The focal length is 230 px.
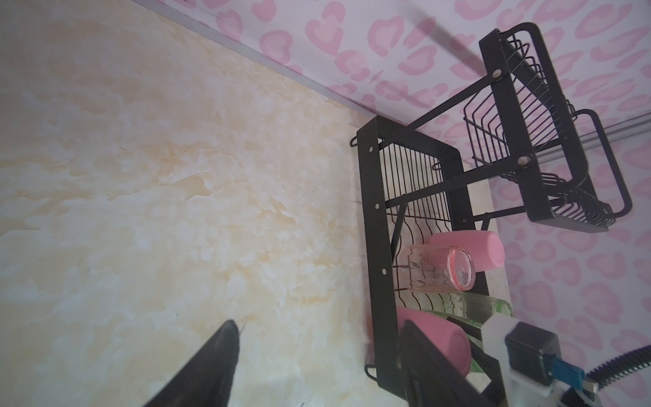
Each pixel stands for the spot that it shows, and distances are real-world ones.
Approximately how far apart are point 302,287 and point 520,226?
2.528 ft

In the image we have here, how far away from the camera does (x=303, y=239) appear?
13.80 inches

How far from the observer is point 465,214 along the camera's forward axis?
51.3 cm

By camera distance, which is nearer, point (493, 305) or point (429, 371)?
point (429, 371)

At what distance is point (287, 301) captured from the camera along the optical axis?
0.316 m

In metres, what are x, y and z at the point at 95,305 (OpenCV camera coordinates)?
(-0.213, 0.092, 0.219)

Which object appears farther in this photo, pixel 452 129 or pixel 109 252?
pixel 452 129

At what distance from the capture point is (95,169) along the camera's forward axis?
0.791ft

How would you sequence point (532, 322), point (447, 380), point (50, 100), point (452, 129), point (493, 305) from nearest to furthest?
point (447, 380) → point (50, 100) → point (493, 305) → point (452, 129) → point (532, 322)

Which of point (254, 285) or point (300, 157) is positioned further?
point (300, 157)

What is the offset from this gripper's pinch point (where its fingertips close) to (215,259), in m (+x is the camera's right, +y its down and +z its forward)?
(-0.124, 0.014, 0.187)

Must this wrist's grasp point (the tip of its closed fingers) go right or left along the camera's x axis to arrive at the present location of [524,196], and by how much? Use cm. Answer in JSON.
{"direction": "right", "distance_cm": 20.0}

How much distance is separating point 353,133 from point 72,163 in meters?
0.409

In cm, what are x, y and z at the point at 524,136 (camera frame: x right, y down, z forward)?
(20.2, -6.1, 22.0)

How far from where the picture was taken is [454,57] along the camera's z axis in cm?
41.2

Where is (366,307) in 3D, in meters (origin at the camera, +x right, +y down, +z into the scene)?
(0.083, 0.163, 0.382)

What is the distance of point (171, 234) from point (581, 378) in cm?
40.4

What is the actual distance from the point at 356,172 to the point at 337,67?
0.623 ft

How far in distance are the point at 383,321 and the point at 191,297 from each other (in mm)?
258

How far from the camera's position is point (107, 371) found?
0.700 ft

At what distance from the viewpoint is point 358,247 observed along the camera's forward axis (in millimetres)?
403

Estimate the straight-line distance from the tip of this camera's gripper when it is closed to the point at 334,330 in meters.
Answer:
0.280

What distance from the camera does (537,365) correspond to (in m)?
0.190

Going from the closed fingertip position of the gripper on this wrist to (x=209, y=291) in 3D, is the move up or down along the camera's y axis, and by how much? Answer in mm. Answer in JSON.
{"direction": "down", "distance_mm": 47}

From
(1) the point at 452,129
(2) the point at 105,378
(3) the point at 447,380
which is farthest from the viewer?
(1) the point at 452,129

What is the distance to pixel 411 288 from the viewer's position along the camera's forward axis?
15.95 inches

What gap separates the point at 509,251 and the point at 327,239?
2.316 feet
